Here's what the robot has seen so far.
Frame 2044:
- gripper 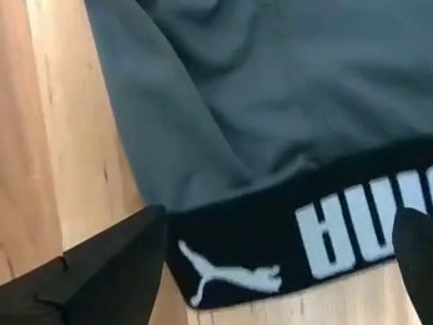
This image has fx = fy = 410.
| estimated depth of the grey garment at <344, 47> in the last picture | 14 cm |
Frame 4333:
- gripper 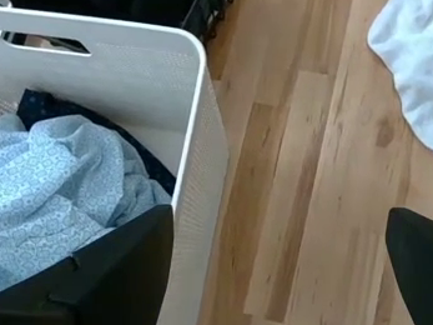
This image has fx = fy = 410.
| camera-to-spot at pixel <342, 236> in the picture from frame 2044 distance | 15 cm |
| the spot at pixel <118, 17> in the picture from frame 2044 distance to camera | 15 cm |
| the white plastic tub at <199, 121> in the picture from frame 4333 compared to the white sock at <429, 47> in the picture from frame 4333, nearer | the white plastic tub |
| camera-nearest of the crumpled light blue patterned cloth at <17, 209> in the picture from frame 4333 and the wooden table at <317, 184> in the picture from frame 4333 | the crumpled light blue patterned cloth |
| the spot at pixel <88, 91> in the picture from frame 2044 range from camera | 16 cm |
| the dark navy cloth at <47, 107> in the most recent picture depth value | 42 cm |
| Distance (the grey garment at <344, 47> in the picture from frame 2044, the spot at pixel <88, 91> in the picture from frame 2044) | 10 cm |
